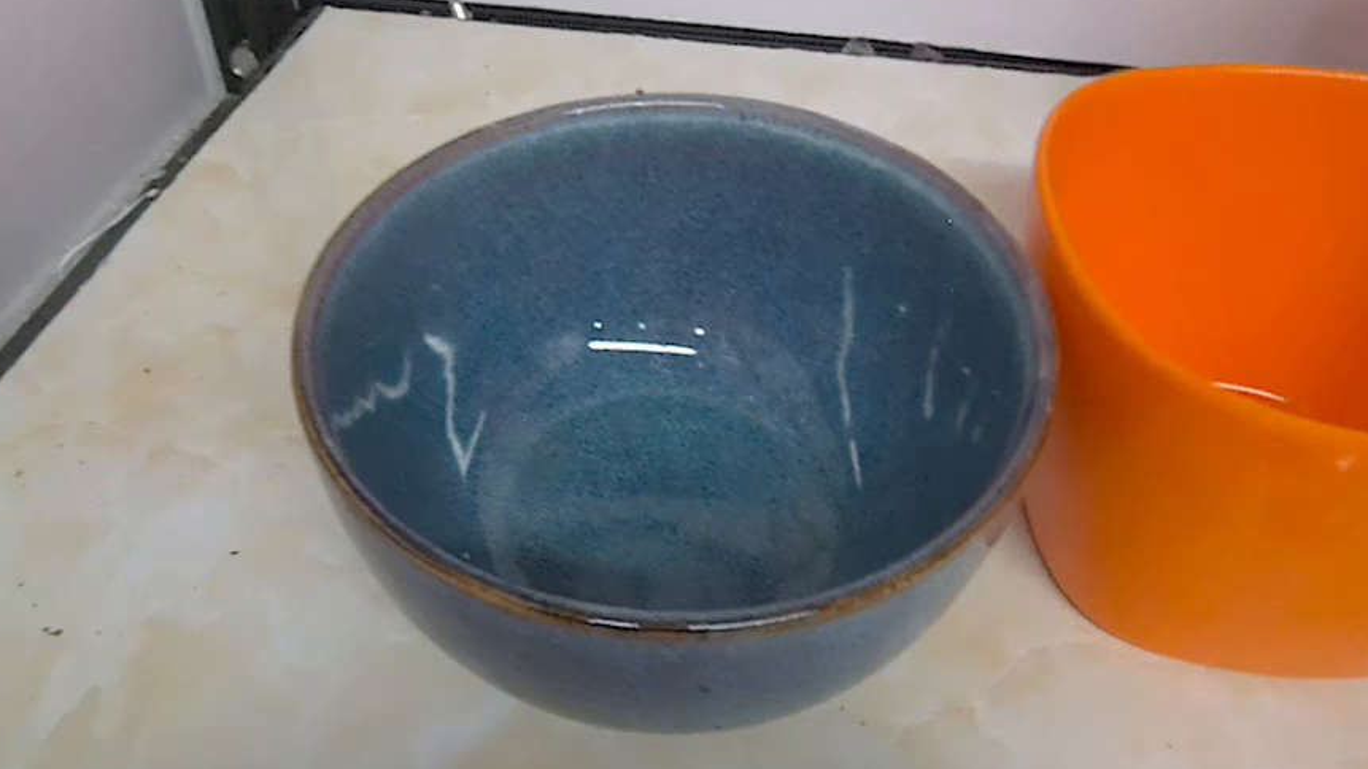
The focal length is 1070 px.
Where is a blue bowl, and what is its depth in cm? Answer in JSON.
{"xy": [669, 431], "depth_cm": 24.9}
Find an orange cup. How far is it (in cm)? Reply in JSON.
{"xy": [1346, 380], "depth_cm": 24.6}
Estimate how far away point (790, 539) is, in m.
0.227
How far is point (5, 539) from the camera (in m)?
0.247
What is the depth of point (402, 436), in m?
0.216
